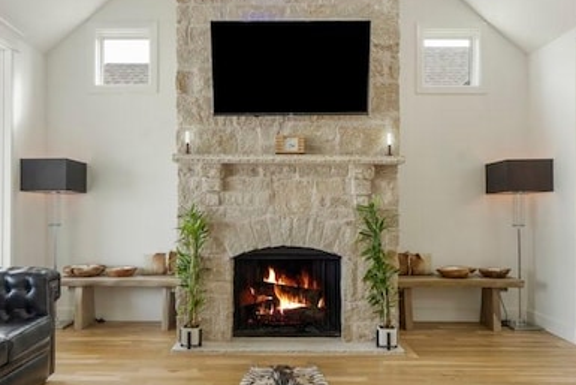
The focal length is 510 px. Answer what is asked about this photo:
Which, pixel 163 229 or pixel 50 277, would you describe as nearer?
pixel 50 277

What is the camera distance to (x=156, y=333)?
4900mm

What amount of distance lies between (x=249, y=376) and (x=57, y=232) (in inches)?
115

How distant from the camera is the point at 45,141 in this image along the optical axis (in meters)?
5.48

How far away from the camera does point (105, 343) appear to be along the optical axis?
4.49 metres

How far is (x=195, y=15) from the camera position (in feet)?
14.9

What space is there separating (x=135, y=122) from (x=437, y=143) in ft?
10.6

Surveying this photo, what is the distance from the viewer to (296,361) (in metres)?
4.00

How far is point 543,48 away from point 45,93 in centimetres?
517

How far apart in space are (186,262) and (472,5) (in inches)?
155

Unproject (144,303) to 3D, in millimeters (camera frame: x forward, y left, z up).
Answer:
(5407, 1521, -1174)

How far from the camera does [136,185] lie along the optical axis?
542cm

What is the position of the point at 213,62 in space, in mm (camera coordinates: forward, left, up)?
(4485, 651, 1131)

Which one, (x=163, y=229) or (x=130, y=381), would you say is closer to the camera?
(x=130, y=381)

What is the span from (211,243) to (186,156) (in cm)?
79

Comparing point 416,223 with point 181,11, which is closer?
point 181,11

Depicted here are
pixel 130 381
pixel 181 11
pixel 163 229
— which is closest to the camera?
pixel 130 381

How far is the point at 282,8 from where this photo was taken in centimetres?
457

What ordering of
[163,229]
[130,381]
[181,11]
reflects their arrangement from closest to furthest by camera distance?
[130,381]
[181,11]
[163,229]

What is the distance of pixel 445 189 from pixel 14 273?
4111 mm

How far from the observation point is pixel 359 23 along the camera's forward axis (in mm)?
4477

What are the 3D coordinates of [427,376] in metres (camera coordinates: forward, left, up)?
(3.64, -0.99, -1.31)

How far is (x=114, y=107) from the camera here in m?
5.46
